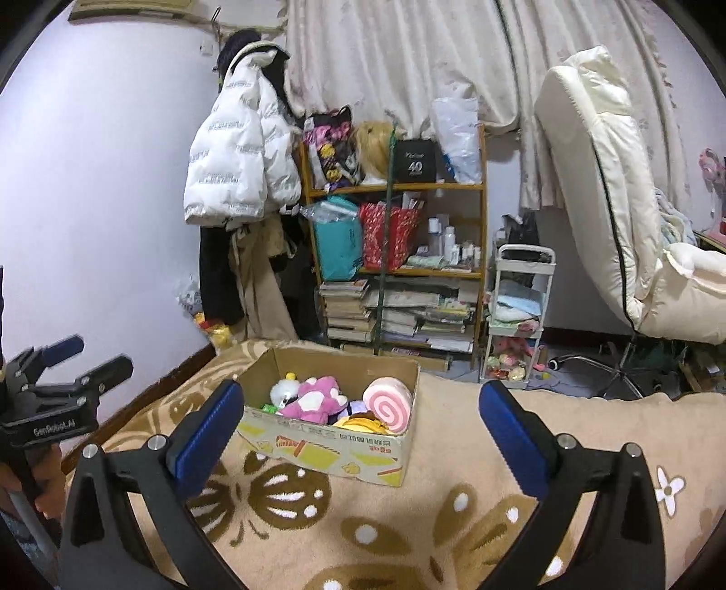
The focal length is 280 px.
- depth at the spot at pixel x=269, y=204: 98cm
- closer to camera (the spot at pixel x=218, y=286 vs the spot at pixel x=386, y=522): The spot at pixel x=386, y=522
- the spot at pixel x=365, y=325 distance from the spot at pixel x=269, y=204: 64cm
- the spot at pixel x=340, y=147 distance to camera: 96cm
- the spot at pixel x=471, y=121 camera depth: 78cm
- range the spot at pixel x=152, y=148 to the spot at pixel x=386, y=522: 149cm
